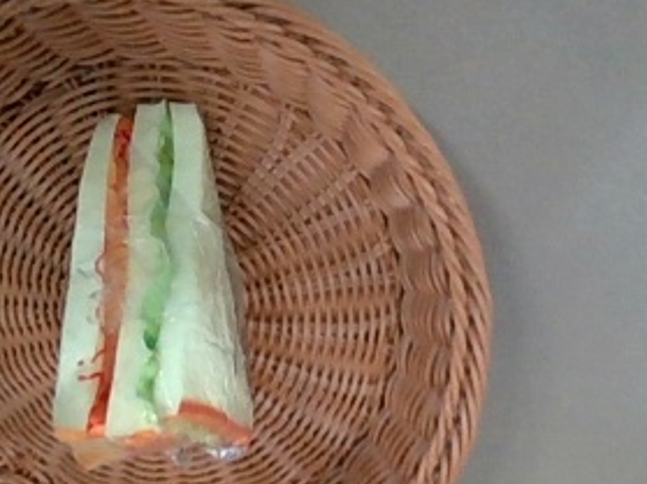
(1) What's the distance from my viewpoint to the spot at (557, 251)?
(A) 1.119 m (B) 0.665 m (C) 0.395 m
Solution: C
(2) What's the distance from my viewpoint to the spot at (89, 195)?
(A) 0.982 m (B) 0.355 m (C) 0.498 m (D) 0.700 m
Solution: B
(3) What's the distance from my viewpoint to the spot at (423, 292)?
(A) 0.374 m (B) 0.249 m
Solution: A
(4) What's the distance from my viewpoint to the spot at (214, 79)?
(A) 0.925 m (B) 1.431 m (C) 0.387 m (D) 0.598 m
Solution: C
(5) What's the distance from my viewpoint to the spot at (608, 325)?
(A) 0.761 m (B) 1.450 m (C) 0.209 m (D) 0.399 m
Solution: D
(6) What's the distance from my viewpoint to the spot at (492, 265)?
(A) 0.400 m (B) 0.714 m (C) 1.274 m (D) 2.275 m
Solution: A
